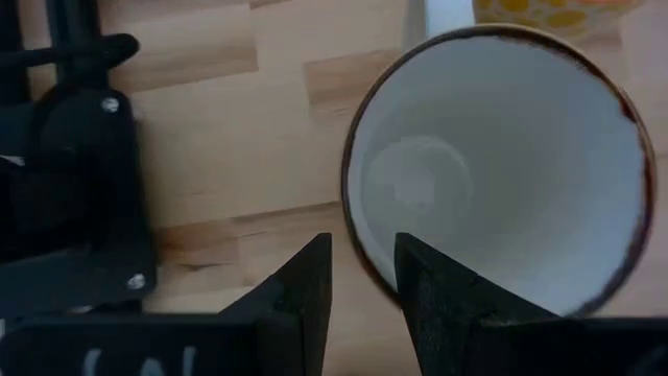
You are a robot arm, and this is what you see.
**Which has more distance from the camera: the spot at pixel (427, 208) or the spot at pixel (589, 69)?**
the spot at pixel (427, 208)

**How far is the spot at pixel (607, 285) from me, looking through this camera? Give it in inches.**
approximately 4.0 inches

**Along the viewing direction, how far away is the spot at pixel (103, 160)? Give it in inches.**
approximately 7.9 inches

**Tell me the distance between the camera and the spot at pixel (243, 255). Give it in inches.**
approximately 8.8 inches

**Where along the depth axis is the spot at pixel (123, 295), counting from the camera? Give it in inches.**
approximately 7.9 inches

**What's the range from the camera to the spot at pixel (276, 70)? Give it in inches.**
approximately 8.7 inches

